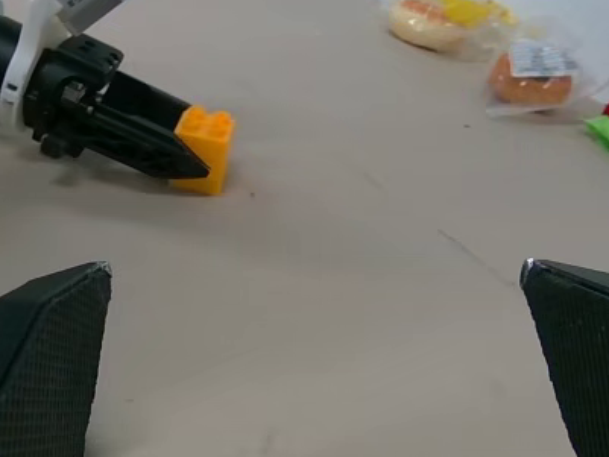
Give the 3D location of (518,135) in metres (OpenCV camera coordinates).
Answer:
(0.192, -0.084, 0.551)

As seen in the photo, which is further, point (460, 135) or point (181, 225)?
point (460, 135)

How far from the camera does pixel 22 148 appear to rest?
0.343 metres

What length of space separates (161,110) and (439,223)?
18.7 cm

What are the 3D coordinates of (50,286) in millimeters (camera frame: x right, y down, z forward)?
(-35, 8, 81)

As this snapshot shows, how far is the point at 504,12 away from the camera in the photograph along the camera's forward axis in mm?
683

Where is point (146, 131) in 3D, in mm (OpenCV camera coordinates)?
(-86, -53, 320)

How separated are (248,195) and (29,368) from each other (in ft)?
0.979

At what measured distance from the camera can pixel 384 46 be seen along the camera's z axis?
0.674 metres

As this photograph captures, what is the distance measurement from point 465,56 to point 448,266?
1.385 ft

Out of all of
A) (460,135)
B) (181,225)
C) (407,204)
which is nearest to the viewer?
(181,225)

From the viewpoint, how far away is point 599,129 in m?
0.563

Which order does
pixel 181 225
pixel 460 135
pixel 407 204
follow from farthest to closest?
pixel 460 135
pixel 407 204
pixel 181 225

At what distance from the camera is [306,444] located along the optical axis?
229 millimetres

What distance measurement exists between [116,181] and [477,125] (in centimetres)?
34.0

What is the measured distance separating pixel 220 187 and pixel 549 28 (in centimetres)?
48.2

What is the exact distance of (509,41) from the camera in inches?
27.30

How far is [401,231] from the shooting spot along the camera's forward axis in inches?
14.60

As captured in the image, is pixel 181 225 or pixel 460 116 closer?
pixel 181 225

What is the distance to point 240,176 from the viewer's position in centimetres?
37.7

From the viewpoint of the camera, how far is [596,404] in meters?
0.084
